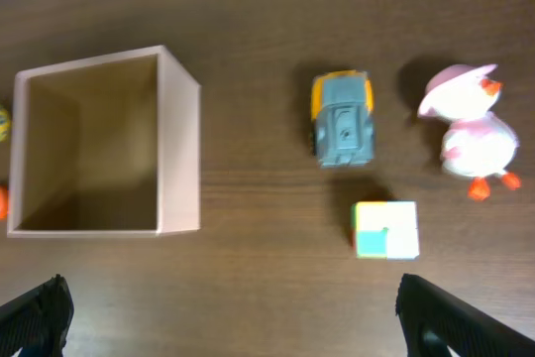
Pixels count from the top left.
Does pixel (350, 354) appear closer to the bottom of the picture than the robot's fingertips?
yes
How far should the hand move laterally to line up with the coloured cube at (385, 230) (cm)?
right 14.5
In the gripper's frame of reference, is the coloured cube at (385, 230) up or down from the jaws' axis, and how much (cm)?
down 9.5
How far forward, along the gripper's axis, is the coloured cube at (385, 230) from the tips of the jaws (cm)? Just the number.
17.6
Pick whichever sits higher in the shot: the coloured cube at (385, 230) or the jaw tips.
the coloured cube at (385, 230)
